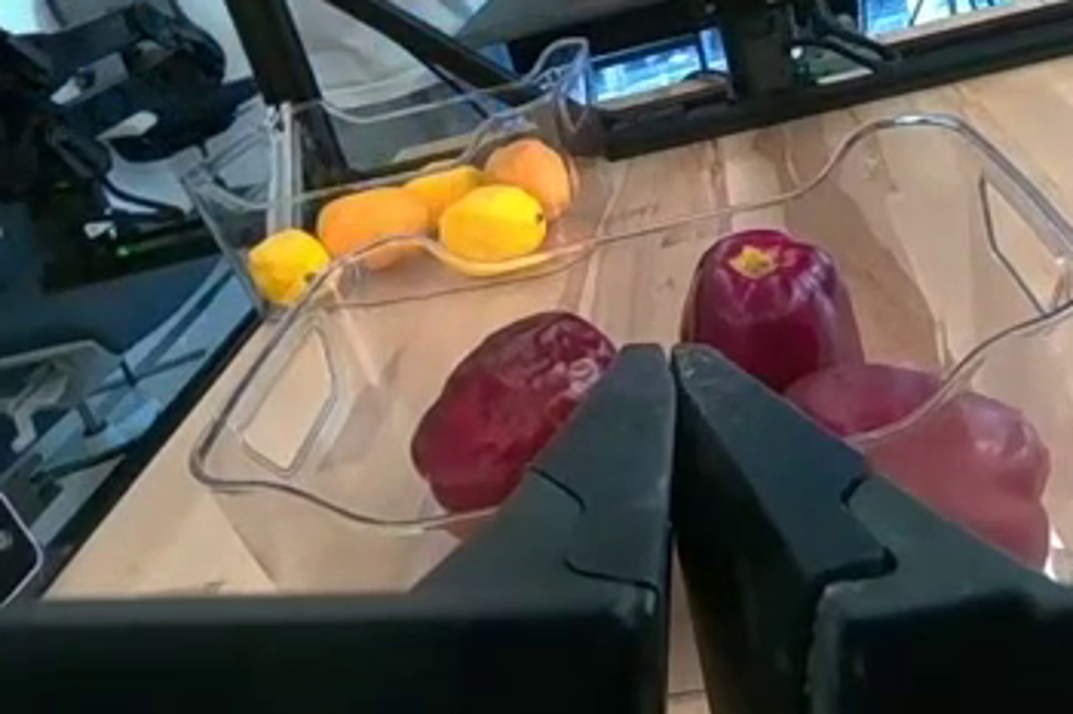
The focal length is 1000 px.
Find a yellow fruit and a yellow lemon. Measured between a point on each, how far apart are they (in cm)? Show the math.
Yellow fruit: at (286, 258), depth ~ 63.5 cm
Yellow lemon: at (492, 225), depth ~ 61.2 cm
Difference across the image ~ 13.5 cm
Depth difference = 63.5 - 61.2 = 2.3 cm
Total distance = sqrt(difference across the image**2 + depth difference**2) = sqrt(13.5**2 + 2.3**2) = 13.7 cm
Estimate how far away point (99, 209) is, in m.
0.861
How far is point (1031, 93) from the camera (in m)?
0.669
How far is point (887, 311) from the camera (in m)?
0.459
